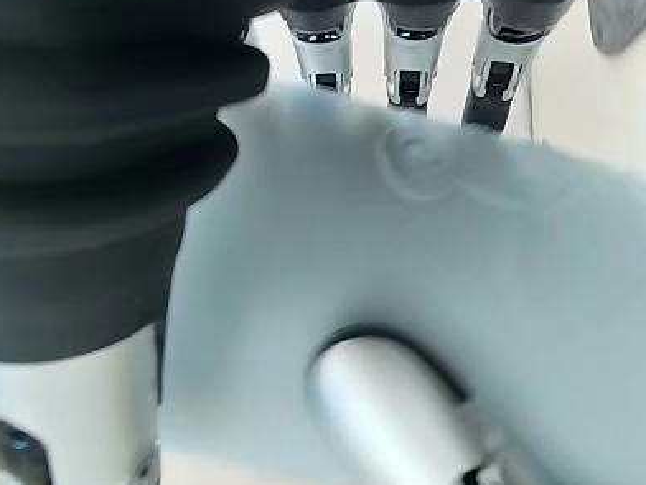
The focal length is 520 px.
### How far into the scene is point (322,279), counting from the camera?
Around 101 mm.

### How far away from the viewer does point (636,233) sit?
Around 101 mm.

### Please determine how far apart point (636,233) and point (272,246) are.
Around 72 mm.

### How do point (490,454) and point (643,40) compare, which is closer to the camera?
Point (490,454).

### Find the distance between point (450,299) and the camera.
Around 99 mm.

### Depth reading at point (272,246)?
Around 99 mm.

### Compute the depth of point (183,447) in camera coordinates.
Around 108 mm.

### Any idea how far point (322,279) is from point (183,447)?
Around 43 mm.

